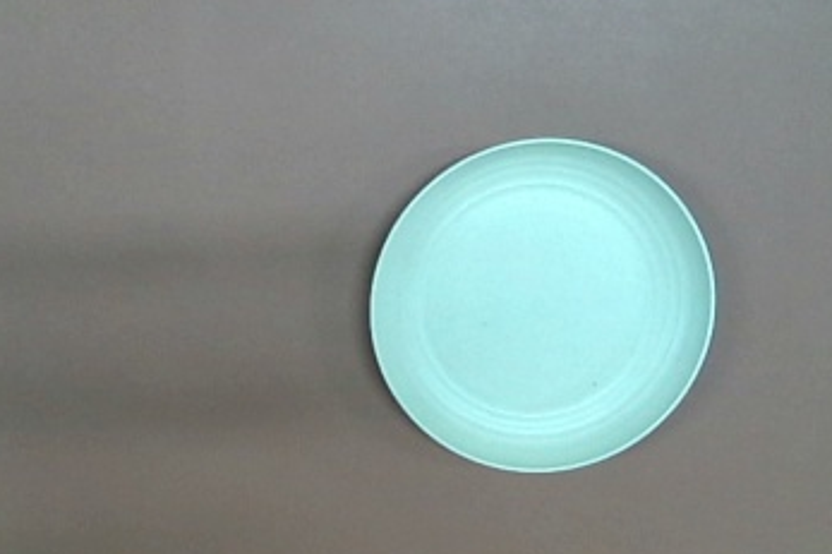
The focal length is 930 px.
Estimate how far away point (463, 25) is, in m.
0.586
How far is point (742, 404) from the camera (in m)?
0.637
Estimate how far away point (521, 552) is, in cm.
67.2
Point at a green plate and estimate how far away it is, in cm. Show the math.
Pixel: (540, 308)
Endpoints: (372, 305), (713, 305)
Span in pixels = 713 - 372 = 341 px
Physical span ≈ 22.1 cm
Depth = focal length · physical span / span in pixels = 930 · 22.1 / 341 = 60.3 cm
